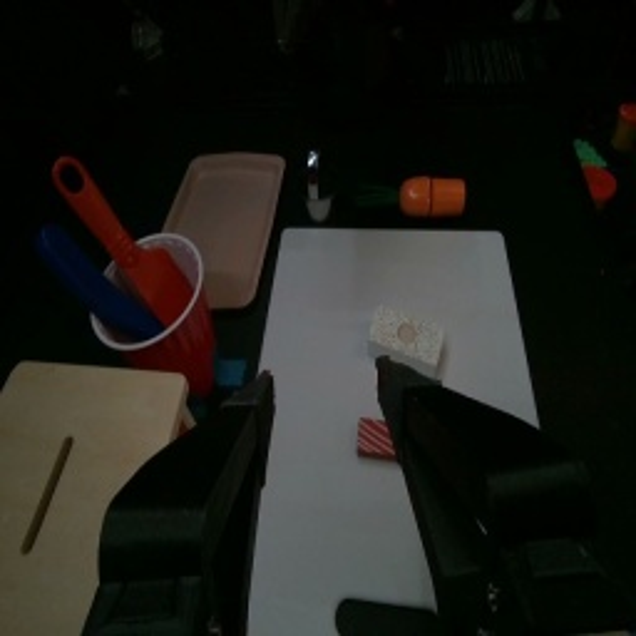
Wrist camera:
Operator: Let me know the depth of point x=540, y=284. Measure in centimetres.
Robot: 42.8 centimetres
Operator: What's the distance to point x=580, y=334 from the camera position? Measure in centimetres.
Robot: 39.4 centimetres
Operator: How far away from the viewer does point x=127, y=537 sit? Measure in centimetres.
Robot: 7.0 centimetres
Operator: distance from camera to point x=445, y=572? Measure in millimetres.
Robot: 100 millimetres
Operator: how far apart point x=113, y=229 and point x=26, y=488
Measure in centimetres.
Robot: 17.1 centimetres
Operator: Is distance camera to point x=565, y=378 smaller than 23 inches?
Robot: yes
